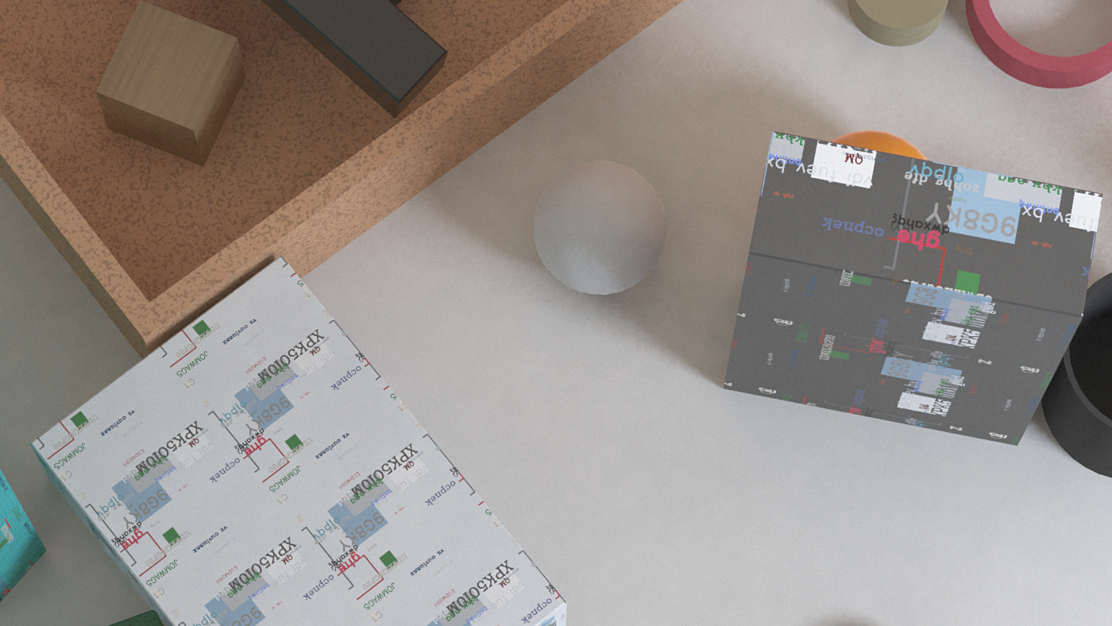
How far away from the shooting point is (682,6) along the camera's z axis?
181.6 cm

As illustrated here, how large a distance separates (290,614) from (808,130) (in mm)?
377

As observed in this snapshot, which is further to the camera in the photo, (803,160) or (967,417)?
(967,417)

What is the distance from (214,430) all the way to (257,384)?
0.031 meters

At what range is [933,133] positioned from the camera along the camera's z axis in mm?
1796

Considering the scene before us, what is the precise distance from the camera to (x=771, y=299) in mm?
1603

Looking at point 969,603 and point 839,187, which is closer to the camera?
point 839,187

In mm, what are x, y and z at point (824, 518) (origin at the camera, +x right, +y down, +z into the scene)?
(133, 102, 1735)

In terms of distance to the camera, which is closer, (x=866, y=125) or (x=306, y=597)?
(x=306, y=597)

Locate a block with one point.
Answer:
[171, 83]

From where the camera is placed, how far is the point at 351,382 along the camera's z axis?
1685 mm

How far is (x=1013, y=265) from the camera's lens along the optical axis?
154.6cm

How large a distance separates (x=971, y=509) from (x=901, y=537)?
3.8cm

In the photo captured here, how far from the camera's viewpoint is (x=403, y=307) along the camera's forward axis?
1767 mm

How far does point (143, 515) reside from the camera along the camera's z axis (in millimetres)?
1665

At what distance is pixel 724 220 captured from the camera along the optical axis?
178.2cm

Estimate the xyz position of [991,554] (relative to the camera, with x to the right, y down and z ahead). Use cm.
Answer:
(21.6, 11.9, 173.1)

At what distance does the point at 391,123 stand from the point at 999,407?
34.7 centimetres
